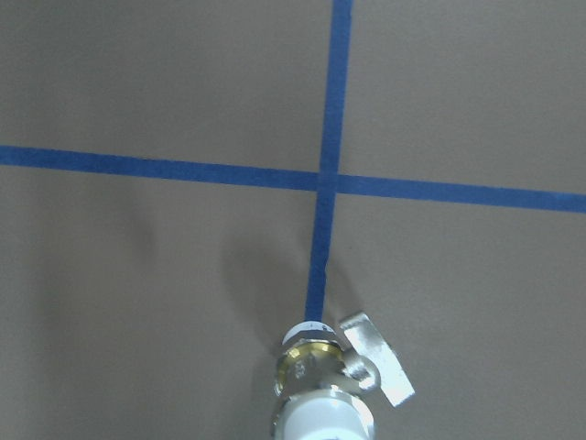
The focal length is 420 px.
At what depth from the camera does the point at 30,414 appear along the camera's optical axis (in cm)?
24.6

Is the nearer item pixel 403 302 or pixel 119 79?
pixel 119 79

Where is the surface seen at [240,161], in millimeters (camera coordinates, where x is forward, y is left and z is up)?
(222, 27, 31)

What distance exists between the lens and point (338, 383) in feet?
0.577

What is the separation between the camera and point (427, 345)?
0.242 m

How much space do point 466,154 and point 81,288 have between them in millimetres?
219

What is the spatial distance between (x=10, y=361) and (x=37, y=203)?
0.094 meters

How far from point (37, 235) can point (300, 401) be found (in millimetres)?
165

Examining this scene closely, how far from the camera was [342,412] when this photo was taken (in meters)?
0.163

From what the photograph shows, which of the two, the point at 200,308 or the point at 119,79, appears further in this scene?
the point at 200,308

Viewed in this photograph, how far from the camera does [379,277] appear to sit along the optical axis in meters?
0.234

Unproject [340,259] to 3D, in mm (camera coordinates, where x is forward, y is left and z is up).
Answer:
(232, -26, -21)

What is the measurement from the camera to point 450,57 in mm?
213

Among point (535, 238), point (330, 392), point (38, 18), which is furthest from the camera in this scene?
point (535, 238)

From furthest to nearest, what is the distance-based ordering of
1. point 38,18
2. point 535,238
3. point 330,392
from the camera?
1. point 535,238
2. point 38,18
3. point 330,392

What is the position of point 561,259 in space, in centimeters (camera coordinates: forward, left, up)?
(23.3, -14.8, -2.1)

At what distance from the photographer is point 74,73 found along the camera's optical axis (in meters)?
0.212

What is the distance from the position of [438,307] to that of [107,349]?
187 mm

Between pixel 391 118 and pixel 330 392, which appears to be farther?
pixel 391 118

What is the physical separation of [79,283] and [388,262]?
17.0 cm

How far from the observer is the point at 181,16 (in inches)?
8.19

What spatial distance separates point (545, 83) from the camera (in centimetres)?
21.6
